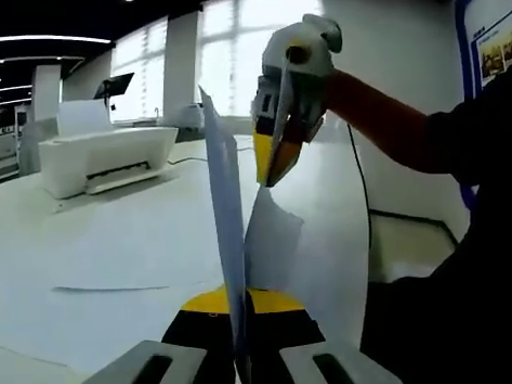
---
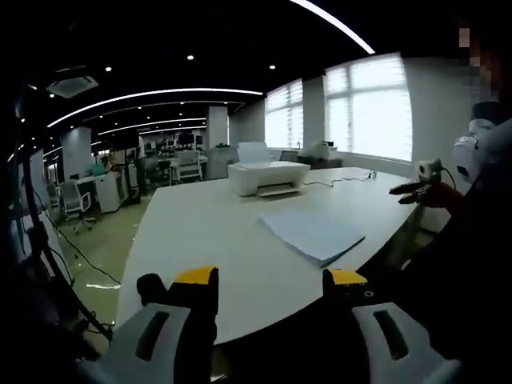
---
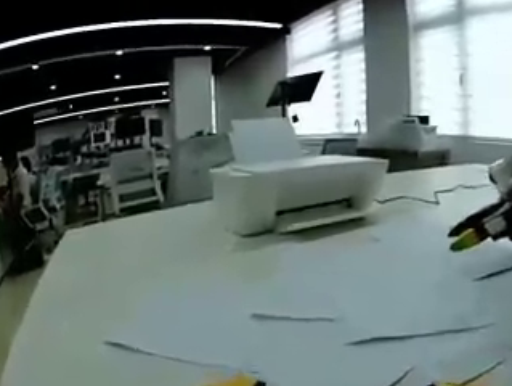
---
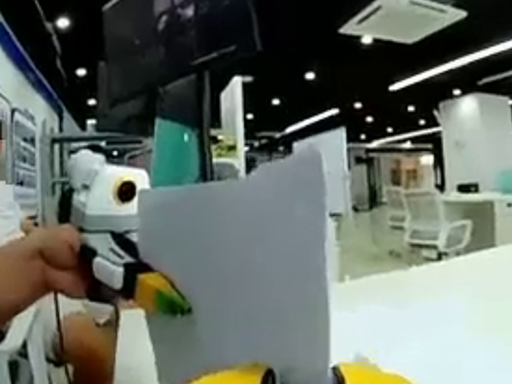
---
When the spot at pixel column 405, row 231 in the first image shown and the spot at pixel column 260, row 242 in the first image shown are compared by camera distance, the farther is the spot at pixel column 405, row 231 in the first image shown.
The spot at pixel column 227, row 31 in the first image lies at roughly 2.43 meters from the camera.
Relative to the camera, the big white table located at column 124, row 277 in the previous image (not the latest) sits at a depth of 0.60 meters.
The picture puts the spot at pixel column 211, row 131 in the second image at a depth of 5.47 meters.
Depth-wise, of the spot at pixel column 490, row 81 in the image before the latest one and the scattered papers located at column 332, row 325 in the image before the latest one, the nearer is the scattered papers located at column 332, row 325 in the image before the latest one.
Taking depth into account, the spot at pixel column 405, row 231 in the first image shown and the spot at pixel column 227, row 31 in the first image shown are 3.13 meters apart.
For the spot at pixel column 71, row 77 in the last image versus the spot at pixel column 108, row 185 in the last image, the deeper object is the spot at pixel column 71, row 77 in the last image.
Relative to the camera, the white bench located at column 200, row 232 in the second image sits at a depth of 0.49 meters.
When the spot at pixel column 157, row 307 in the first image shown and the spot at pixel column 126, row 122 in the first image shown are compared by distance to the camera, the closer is the spot at pixel column 157, row 307 in the first image shown.
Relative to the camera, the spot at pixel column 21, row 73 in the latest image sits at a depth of 3.30 meters.
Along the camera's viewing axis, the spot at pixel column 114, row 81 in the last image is 1.16 meters out.
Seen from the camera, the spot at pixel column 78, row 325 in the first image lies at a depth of 0.14 meters.
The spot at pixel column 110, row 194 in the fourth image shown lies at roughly 0.36 meters from the camera.
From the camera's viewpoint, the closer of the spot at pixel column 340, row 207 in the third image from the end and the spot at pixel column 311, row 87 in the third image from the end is the spot at pixel column 340, row 207 in the third image from the end.
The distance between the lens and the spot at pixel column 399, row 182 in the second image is 1.22 meters.
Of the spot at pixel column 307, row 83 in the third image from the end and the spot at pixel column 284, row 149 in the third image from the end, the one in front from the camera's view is the spot at pixel column 307, row 83 in the third image from the end.
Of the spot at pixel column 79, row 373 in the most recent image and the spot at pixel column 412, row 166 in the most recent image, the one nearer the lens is the spot at pixel column 79, row 373 in the most recent image.
